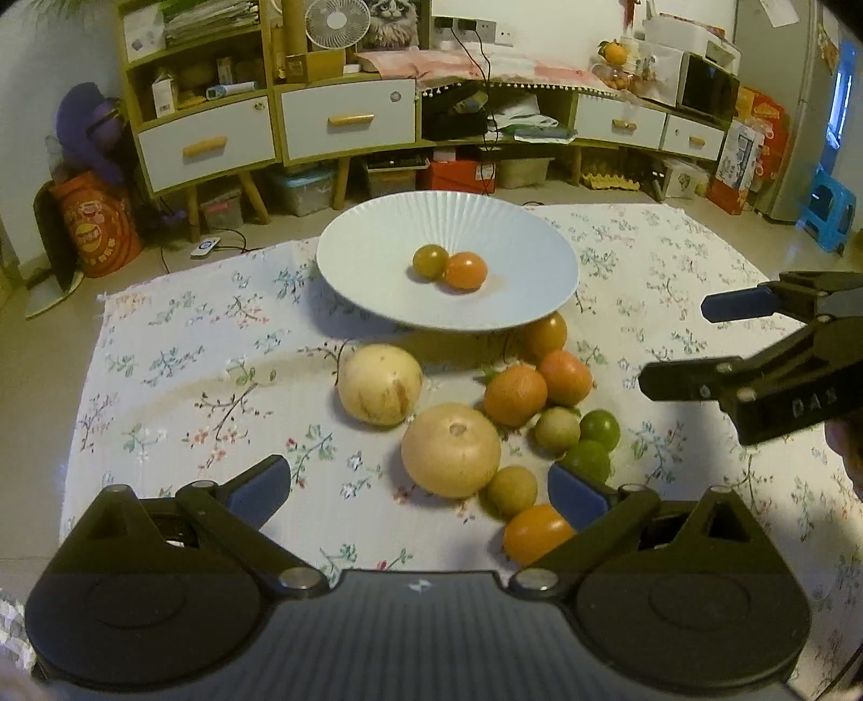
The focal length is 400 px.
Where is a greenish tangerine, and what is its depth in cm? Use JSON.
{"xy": [430, 260], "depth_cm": 32.0}
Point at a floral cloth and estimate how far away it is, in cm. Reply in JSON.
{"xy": [178, 389], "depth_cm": 24.5}
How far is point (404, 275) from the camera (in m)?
0.33
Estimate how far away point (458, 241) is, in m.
0.36
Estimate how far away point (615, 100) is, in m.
1.03
